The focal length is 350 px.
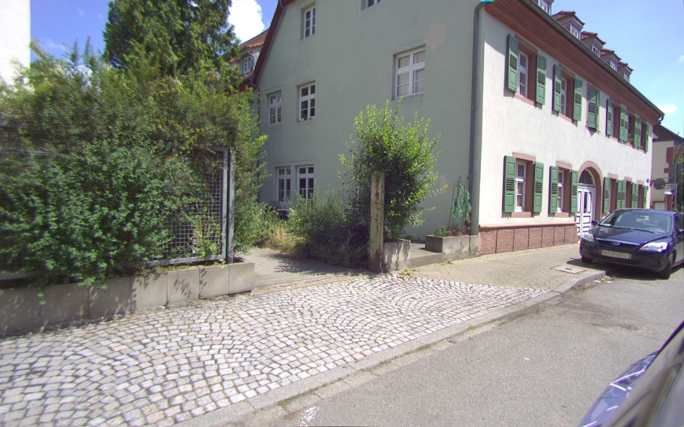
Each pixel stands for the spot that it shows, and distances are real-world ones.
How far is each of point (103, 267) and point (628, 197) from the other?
23191mm

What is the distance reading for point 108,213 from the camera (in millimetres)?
3889

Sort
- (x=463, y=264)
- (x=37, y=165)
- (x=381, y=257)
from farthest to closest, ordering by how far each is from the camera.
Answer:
(x=463, y=264) → (x=381, y=257) → (x=37, y=165)

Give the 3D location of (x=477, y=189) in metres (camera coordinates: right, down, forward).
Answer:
(3.76, -0.52, 9.50)

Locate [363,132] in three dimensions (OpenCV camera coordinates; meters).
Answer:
(0.51, -1.44, 6.84)

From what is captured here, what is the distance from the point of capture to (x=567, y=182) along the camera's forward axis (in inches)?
528

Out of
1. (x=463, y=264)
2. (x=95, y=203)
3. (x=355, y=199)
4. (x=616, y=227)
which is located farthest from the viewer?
(x=616, y=227)

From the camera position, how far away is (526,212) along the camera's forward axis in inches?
436

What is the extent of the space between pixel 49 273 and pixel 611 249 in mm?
10511

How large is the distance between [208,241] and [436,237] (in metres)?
5.50

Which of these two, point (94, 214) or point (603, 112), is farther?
point (603, 112)

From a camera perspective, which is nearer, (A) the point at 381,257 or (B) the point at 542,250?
(A) the point at 381,257

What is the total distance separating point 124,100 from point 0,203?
1567mm

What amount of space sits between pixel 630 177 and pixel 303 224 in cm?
1858

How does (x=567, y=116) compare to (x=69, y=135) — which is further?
(x=567, y=116)

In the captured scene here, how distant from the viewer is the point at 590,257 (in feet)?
29.9

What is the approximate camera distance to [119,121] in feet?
12.9

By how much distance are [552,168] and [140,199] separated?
12.6 metres

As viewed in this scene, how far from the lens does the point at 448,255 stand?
8.50m

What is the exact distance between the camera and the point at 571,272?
7.55 m

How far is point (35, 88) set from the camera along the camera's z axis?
3.30 metres

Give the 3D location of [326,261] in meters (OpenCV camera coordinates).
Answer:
(-0.25, 1.10, 7.84)

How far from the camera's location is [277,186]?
16.1 metres
